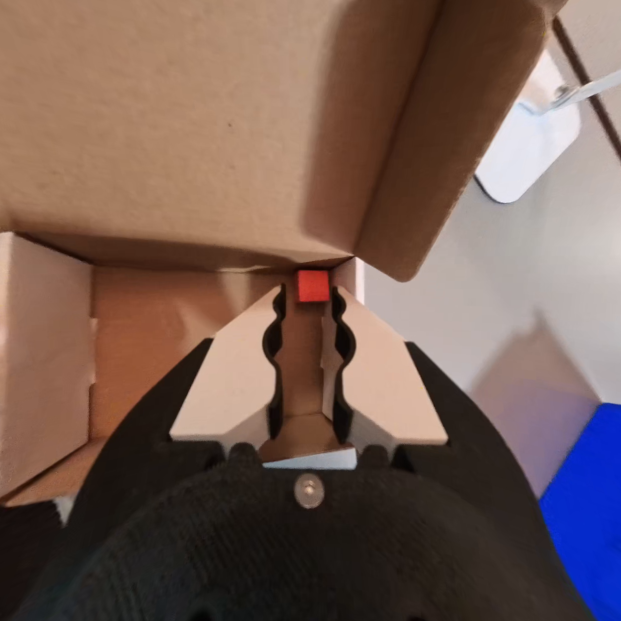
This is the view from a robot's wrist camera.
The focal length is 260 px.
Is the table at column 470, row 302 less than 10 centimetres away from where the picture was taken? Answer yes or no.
no
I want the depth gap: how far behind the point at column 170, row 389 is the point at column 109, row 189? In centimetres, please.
2.2 centimetres
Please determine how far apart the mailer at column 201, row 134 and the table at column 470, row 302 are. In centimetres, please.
23.8 centimetres
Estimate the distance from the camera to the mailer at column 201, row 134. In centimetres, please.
9.0 centimetres
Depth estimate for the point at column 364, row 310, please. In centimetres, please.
11.0 centimetres
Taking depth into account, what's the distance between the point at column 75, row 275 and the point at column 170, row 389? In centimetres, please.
11.2 centimetres
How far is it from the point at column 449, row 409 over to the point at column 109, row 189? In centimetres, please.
13.5 centimetres
